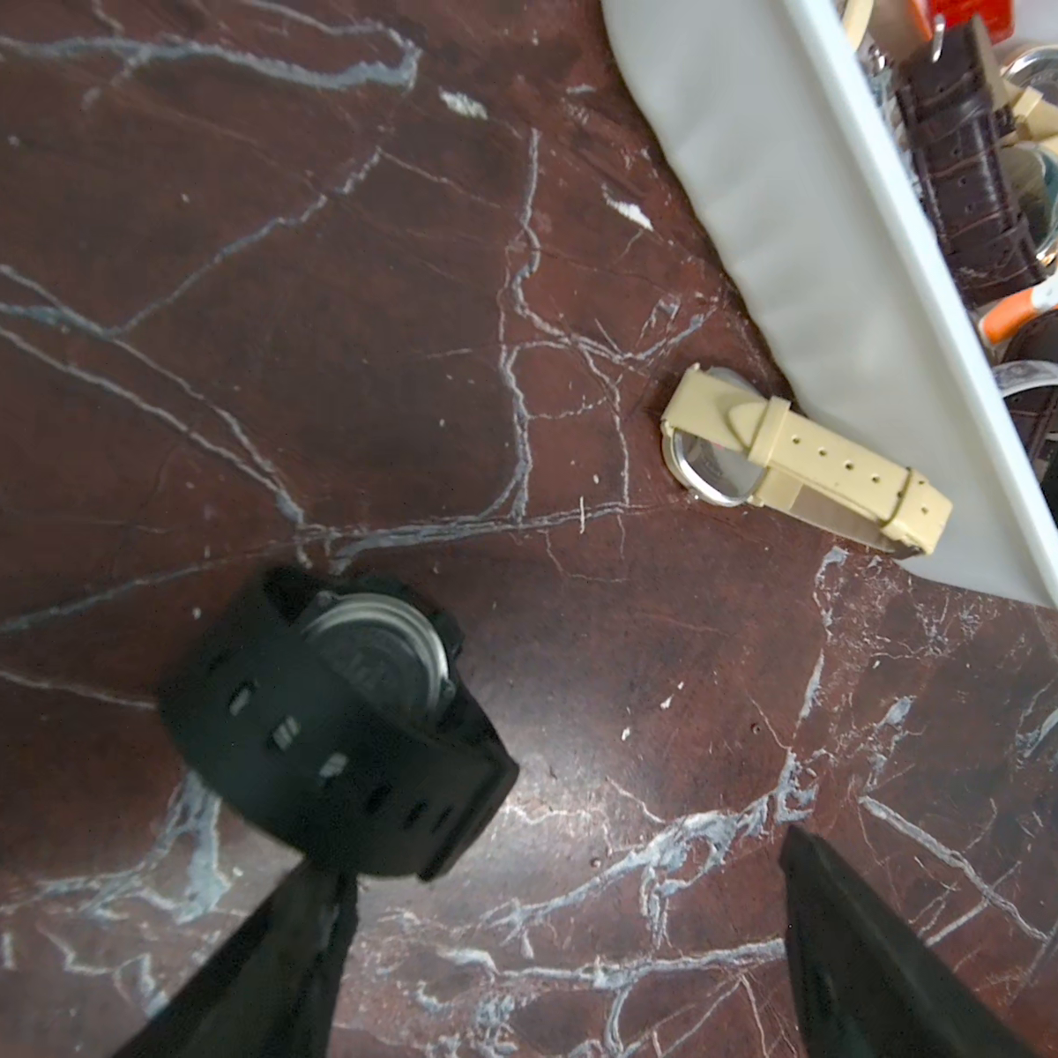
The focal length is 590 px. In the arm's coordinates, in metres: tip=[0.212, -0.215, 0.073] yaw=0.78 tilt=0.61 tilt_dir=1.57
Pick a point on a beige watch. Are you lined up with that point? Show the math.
Beige watch: pixel (742, 450)
Where the gripper would land if it went straight down: (460, 727)
Gap right in the image ≈ 0.069 m
Gap up in the image ≈ 0.065 m
Image right, in the arm's axes = (cos(yaw), sin(yaw)) = (cos(0.78), sin(0.78)) = (0.711, 0.703)
Image up, in the arm's axes = (-sin(yaw), cos(yaw)) = (-0.703, 0.711)
Move = gap right × image right + gap up × image up = 0.069 × (0.711, 0.703) + 0.065 × (-0.703, 0.711) = (0.003, 0.095) m
Goal = tip + move = (0.212, -0.215) + (0.003, 0.095) = (0.215, -0.120) m
Distance to move = √(0.003² + 0.095²) = 0.095 m
Lined up (within 0.02 m)? 0.095 ≥ 0.02, so no
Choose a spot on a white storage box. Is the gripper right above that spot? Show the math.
White storage box: pixel (742, 75)
Where the gripper would land if it went straight down: (460, 727)
Gap right in the image ≈ 0.049 m
Gap up in the image ≈ 0.137 m
Image right, in the arm's axes = (cos(yaw), sin(yaw)) = (cos(0.78), sin(0.78)) = (0.711, 0.703)
Image up, in the arm's axes = (-sin(yaw), cos(yaw)) = (-0.703, 0.711)
Move = gap right × image right + gap up × image up = 0.049 × (0.711, 0.703) + 0.137 × (-0.703, 0.711) = (-0.061, 0.132) m
Goal = tip + move = (0.212, -0.215) + (-0.061, 0.132) = (0.151, -0.083) m
Distance to move = √((-0.061)² + 0.132²) = 0.145 m
Lined up (within 0.02 m)? 0.145 ≥ 0.02, so no
